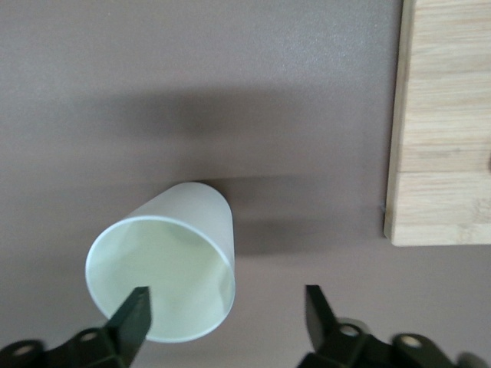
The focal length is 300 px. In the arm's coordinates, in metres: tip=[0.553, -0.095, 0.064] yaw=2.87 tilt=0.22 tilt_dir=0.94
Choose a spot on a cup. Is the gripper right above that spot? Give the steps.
Cup: at (171, 247)
Going straight down, the gripper lands at: (227, 293)
Offset right in the image ≈ -0.048 m
Offset up in the image ≈ -0.001 m
Image right, in the arm's axes = (cos(yaw), sin(yaw)) = (cos(2.87), sin(2.87)) = (-0.963, 0.268)
Image up, in the arm's axes = (-sin(yaw), cos(yaw)) = (-0.268, -0.963)
Move = offset right × image right + offset up × image up = -0.048 × (-0.963, 0.268) + (-0.001) × (-0.268, -0.963) = (0.046, -0.012) m
Goal = tip + move = (0.553, -0.095) + (0.046, -0.012) = (0.599, -0.107) m
Length of the move = √(0.046² + (-0.012)²) = 0.048 m
Lined up (within 0.02 m)? 0.048 ≥ 0.02, so no
